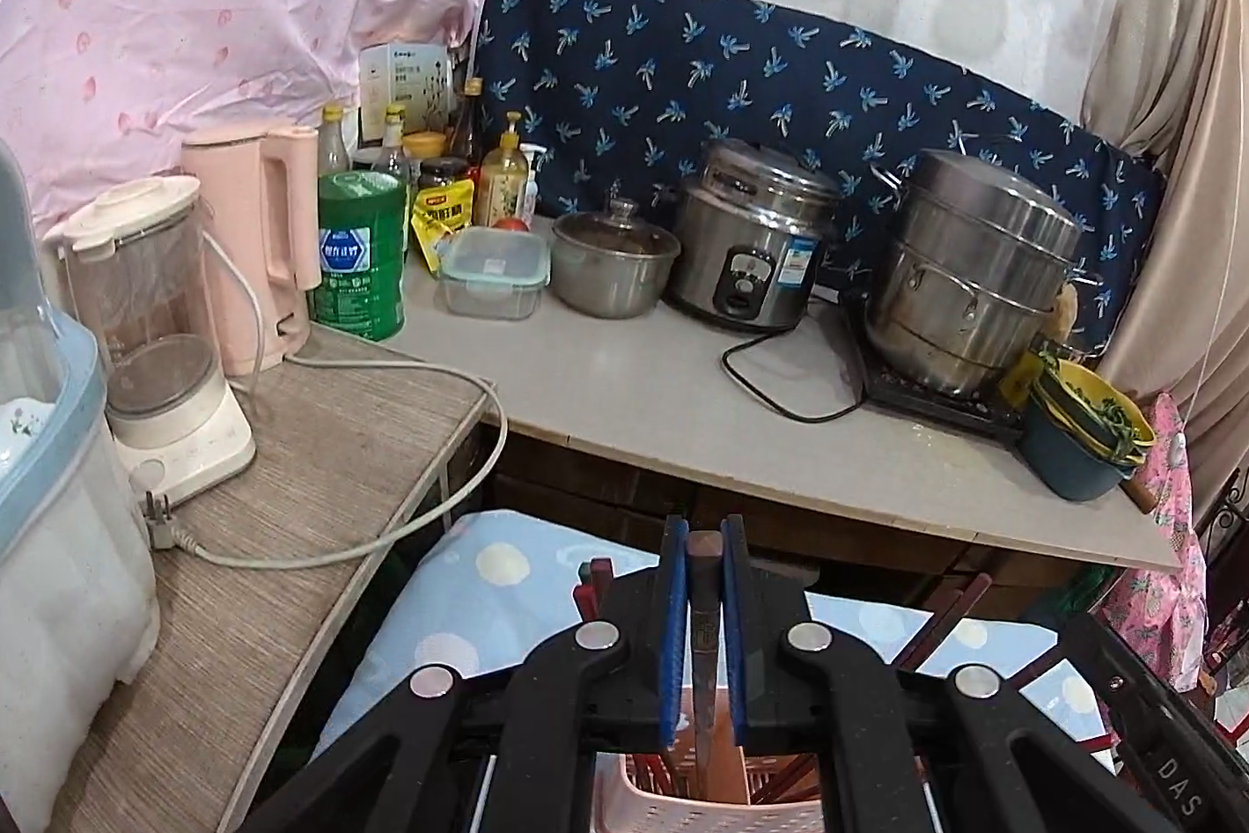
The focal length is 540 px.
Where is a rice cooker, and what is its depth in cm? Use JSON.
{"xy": [753, 229], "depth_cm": 72.5}
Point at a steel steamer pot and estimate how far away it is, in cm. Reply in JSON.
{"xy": [973, 272], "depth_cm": 63.8}
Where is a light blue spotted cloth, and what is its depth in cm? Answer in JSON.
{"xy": [489, 594], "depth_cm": 39.3}
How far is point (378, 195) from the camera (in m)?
0.473
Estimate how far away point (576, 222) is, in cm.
73.7
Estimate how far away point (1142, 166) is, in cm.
79.7
